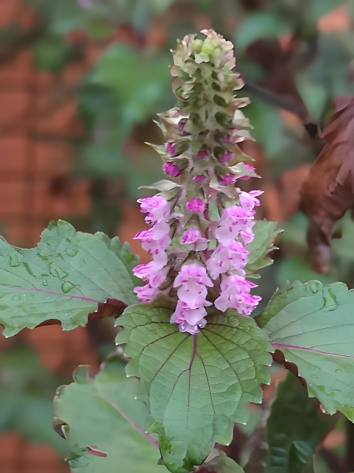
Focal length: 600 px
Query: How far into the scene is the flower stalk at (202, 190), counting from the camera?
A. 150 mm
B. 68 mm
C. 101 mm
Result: A
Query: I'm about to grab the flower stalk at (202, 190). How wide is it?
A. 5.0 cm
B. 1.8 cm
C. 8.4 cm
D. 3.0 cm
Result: D
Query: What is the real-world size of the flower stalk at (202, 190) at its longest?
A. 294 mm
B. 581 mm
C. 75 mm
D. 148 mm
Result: C
